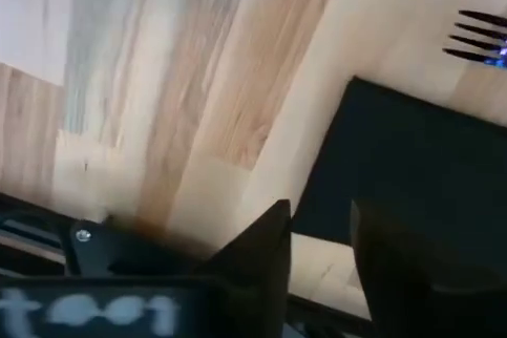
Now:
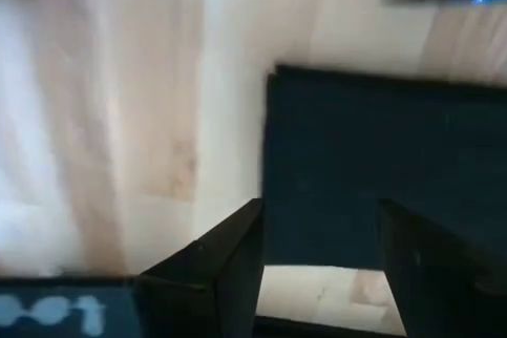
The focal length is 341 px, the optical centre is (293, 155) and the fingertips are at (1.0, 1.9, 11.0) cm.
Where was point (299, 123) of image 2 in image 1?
[360, 122]
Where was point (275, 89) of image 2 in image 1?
[348, 95]
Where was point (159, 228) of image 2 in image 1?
[211, 189]
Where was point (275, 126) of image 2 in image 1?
[339, 121]
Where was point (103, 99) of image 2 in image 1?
[214, 75]
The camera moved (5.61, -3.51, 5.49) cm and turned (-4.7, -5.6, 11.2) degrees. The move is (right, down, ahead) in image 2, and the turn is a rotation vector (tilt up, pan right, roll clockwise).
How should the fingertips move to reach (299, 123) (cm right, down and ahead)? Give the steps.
Match in image 1: (360, 122)
Lens distortion: small
Without the rotation = (360, 122) rotated by (4.7, 5.6, -11.2) degrees = (385, 76)
Parallax in x = 385 - 299 = 86 px
Pixels from centre = 385 - 293 = 92 px
Depth = (focal length * move right - pixels from centre * move ahead) / parallax = (341 * 5.61 - 92 * 5.49) / 86 = (1913.01 - 505.08) / 86 = 1407.93 / 86 = 16.4 cm
Right of the camera = (x - centre x) * depth / focal length = (299 - 293) * 16.4 / 341 = 0.3 cm
Down from the camera = (y - centre y) * depth / focal length = (123 - 155) * 16.4 / 341 = -1.5 cm
Offset = (right, down, depth) - fingertips = (0.3, -1.5, 16.4) - (1.0, 1.9, 11.0) = (-0.7, -3.4, 5.4) cm
Between the fingers? no
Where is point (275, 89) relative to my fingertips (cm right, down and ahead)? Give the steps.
Match in image 1: (348, 95)
Lens distortion: small
Without the rotation = (348, 95) rotated by (4.7, 5.6, -11.2) degrees = (368, 51)
Parallax in x = 368 - 275 = 93 px
Pixels from centre = 368 - 293 = 75 px
Depth = (focal length * move right - pixels from centre * move ahead) / parallax = (341 * 5.61 - 75 * 5.49) / 93 = (1913.01 - 411.75) / 93 = 1501.26 / 93 = 16.1 cm
Right of the camera = (x - centre x) * depth / focal length = (275 - 293) * 16.1 / 341 = -0.8 cm
Down from the camera = (y - centre y) * depth / focal length = (89 - 155) * 16.1 / 341 = -3.1 cm
Offset = (right, down, depth) - fingertips = (-0.8, -3.1, 16.1) - (1.0, 1.9, 11.0) = (-1.8, -5.0, 5.1) cm
Between the fingers? no
